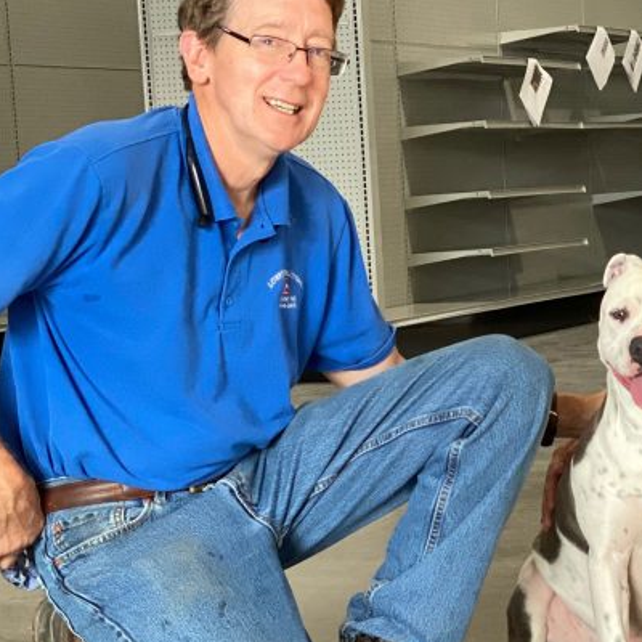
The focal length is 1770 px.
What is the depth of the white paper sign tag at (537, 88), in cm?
957.0
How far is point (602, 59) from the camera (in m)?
10.11
